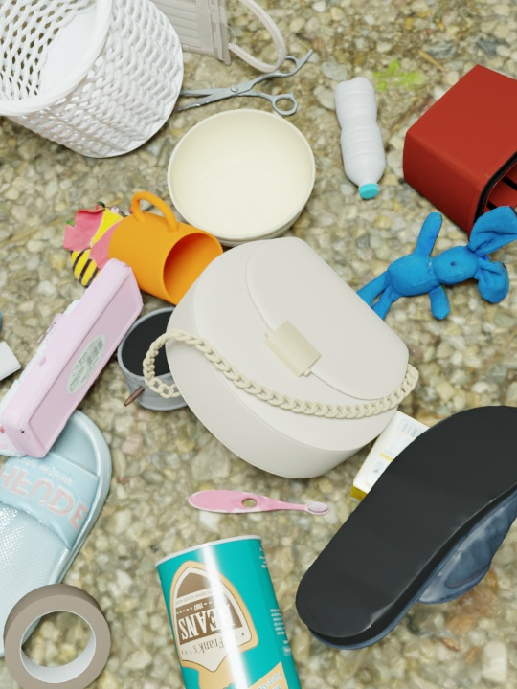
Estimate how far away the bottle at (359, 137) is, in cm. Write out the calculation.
Edges: (352, 78), (370, 198)
Physical span ≈ 13.0 cm
Span in the image = √((370 − 352)² + (198 − 78)²) = 121 px
Focal length ≈ 880 px
Depth = focal length × physical span / span in the image = 880 × 13.0 / 121 = 94.5 cm
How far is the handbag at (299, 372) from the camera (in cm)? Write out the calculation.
Edges: (197, 277), (366, 445)
Physical span ≈ 21.7 cm
Span in the image = √((366 − 197)² + (445 − 277)²) = 238 px
Depth = focal length × physical span / span in the image = 880 × 21.7 / 238 = 80.2 cm
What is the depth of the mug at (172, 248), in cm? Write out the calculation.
Edges: (133, 195), (217, 256)
Physical span ≈ 10.4 cm
Span in the image = √((217 − 133)² + (256 − 195)²) = 104 px
Depth = focal length × physical span / span in the image = 880 × 10.4 / 104 = 88.0 cm
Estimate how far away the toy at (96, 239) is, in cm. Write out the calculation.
Edges: (113, 206), (82, 286)
Physical span ≈ 9.2 cm
Span in the image = √((113 − 82)² + (286 − 206)²) = 86 px
Depth = focal length × physical span / span in the image = 880 × 9.2 / 86 = 94.1 cm
